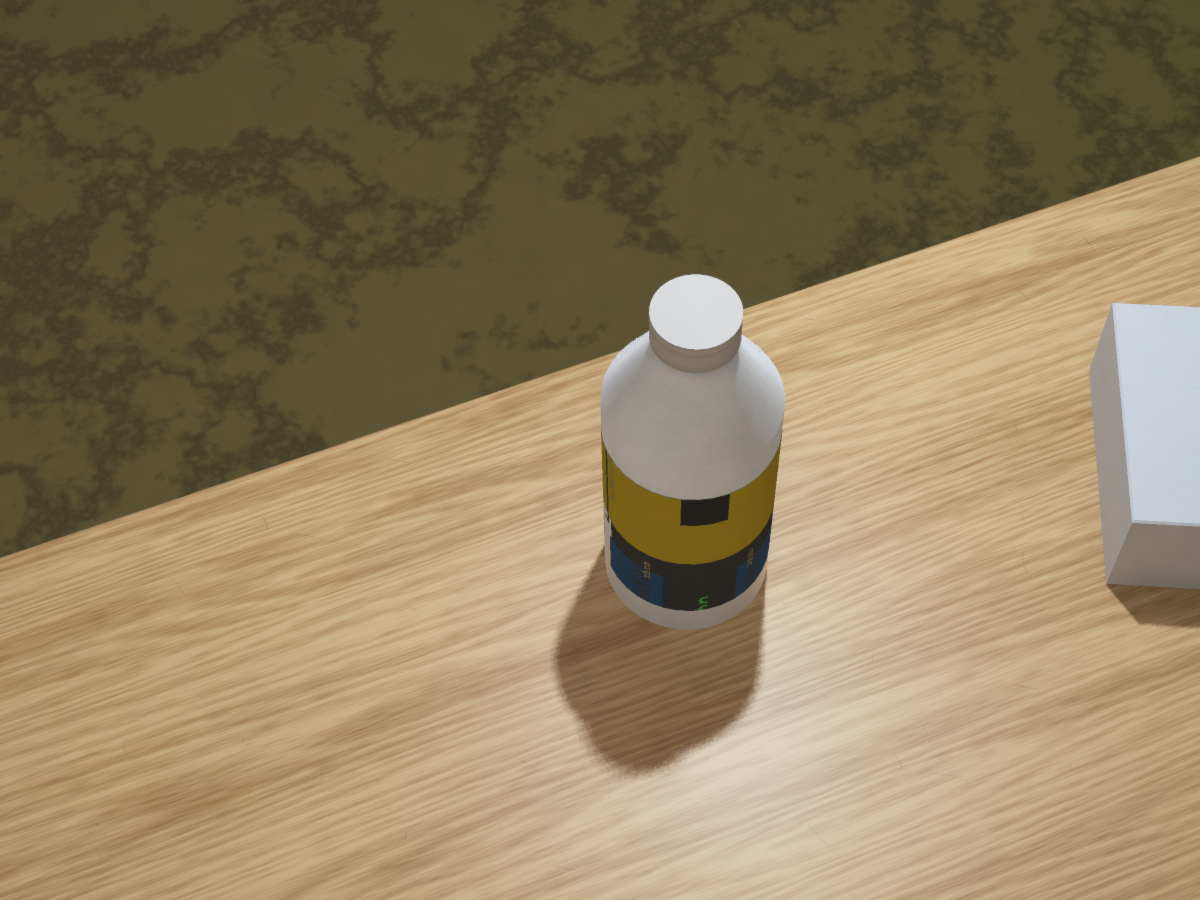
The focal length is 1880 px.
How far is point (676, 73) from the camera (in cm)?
201.2
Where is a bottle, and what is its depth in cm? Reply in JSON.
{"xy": [690, 459], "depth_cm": 62.1}
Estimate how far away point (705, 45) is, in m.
2.03
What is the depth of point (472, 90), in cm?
200.4
